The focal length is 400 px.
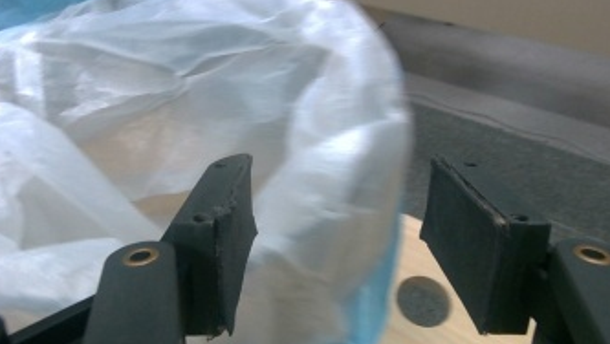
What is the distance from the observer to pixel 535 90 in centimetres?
164.6

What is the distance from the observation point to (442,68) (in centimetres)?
177.9

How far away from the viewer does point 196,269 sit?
7.4 centimetres

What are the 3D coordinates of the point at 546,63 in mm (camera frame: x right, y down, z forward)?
(1105, -499, 1791)

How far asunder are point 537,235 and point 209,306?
0.199ft

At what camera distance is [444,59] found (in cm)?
183.5

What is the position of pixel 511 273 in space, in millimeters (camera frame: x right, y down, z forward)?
(38, 18, 73)

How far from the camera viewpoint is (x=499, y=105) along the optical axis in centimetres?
158.6

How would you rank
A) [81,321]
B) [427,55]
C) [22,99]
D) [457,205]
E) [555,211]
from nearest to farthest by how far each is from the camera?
1. [81,321]
2. [457,205]
3. [22,99]
4. [555,211]
5. [427,55]

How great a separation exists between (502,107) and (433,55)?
0.443 m

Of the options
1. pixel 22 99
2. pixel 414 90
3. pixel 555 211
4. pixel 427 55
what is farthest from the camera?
pixel 427 55

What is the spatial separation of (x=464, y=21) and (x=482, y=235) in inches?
59.54

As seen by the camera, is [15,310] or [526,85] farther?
[526,85]

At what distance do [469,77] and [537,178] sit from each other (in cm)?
60.1

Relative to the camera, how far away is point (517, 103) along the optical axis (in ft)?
5.215

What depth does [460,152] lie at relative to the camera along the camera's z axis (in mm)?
1397

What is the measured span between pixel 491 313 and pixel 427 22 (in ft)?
7.383

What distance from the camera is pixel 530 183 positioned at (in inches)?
50.82

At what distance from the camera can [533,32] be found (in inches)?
50.53

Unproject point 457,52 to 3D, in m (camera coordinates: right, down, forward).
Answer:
(0.727, -0.574, 1.875)

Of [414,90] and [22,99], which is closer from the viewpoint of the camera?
[22,99]

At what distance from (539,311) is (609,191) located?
1508mm

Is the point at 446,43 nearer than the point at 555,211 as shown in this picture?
No
